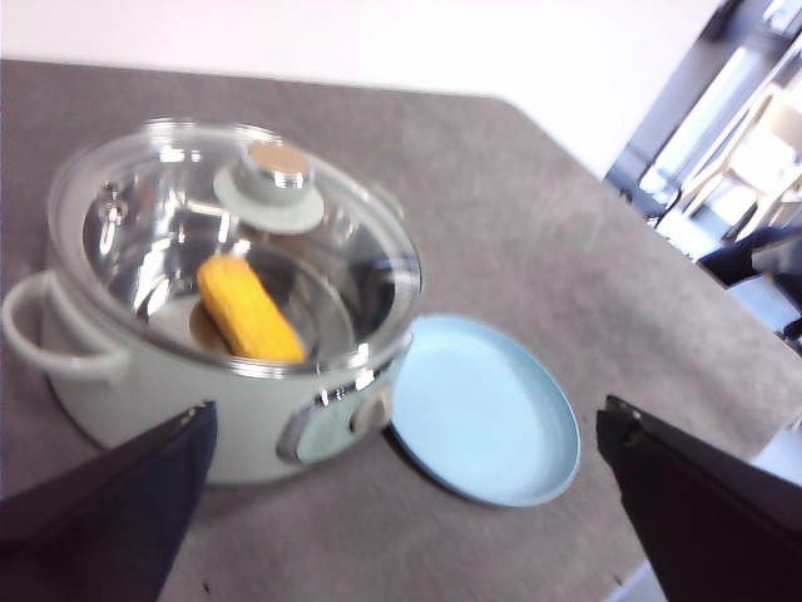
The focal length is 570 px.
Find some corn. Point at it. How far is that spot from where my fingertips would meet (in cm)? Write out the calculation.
Where the fingertips would meet: at (409, 416), depth ≈ 13.3 cm
Corn: at (252, 310), depth ≈ 40.7 cm
Ahead = object depth − fingertip depth = 40.7 − 13.3 = 27.4 cm
Right of the fingertips ≈ -11.3 cm
Down from the fingertips ≈ -2.1 cm
Straight-line distance = √(ahead² + right² + down²) = √(27.4² + (-11.3)² + (-2.1)²) = 29.7 cm
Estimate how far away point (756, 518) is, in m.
0.070
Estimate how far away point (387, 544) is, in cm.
41.0
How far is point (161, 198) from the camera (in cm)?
40.0
